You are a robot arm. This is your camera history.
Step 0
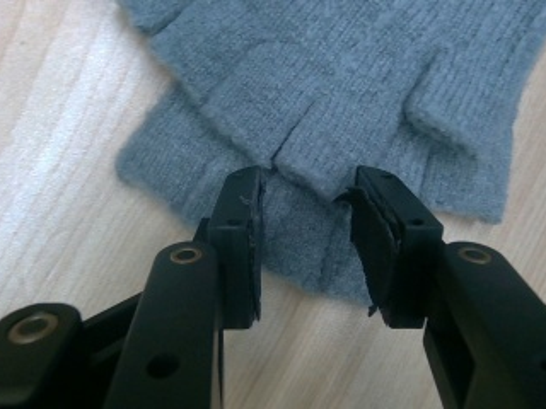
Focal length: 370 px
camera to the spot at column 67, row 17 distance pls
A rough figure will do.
0.11 m
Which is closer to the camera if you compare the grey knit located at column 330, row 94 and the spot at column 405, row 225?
The spot at column 405, row 225
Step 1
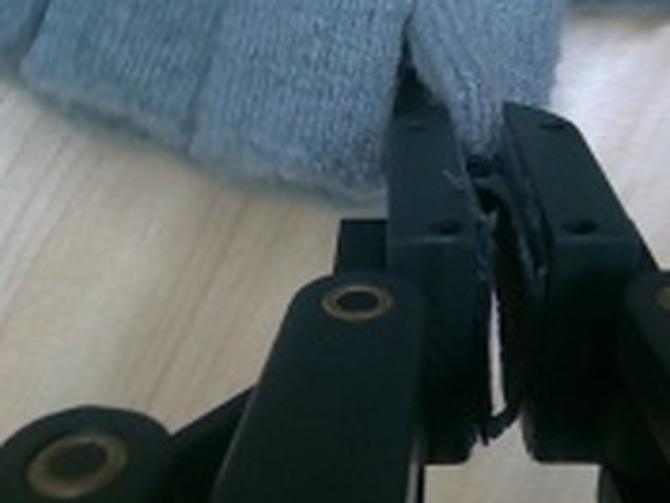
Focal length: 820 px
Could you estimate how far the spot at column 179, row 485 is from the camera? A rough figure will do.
0.06 m
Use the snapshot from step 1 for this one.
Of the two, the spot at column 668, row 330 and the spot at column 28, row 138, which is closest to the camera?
The spot at column 668, row 330
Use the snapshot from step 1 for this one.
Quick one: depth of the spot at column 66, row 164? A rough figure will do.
0.13 m
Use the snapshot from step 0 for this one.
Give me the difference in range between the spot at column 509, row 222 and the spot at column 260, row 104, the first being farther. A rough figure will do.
0.02 m
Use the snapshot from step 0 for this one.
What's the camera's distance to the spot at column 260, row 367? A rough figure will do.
0.11 m
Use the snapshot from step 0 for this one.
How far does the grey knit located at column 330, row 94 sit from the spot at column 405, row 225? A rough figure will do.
0.05 m
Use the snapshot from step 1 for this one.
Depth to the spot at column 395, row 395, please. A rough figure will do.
0.07 m
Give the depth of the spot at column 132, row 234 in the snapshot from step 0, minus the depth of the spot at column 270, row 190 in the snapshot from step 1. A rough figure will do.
-0.02 m
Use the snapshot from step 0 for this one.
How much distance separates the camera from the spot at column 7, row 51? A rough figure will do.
0.11 m
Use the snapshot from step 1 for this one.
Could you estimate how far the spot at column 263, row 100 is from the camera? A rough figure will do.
0.10 m
